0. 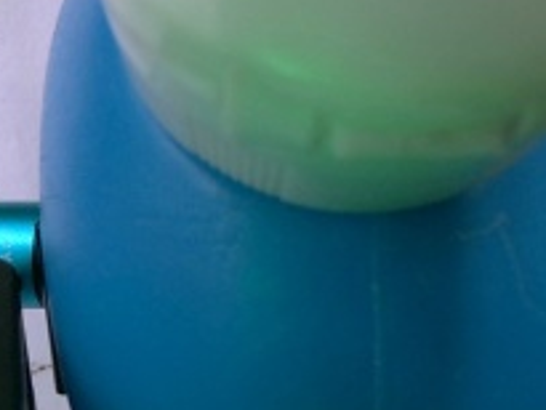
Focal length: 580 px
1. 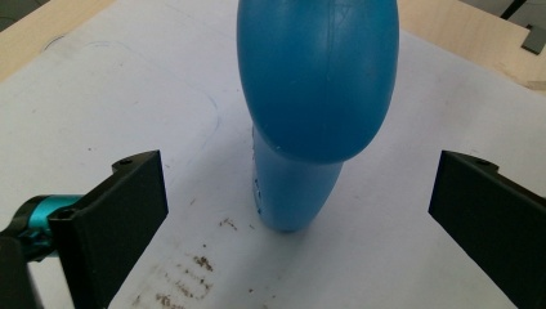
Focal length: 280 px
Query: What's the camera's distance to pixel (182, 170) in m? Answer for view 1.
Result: 0.235 m
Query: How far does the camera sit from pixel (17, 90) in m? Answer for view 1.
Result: 0.263 m
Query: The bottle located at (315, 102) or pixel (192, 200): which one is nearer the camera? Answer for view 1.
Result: the bottle located at (315, 102)
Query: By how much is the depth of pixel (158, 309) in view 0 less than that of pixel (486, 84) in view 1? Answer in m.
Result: 0.215 m
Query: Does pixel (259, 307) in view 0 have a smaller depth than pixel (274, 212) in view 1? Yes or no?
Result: yes
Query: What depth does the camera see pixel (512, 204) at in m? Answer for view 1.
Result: 0.070 m
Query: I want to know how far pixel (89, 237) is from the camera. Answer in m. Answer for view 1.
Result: 0.060 m
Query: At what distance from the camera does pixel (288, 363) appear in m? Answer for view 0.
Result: 0.062 m
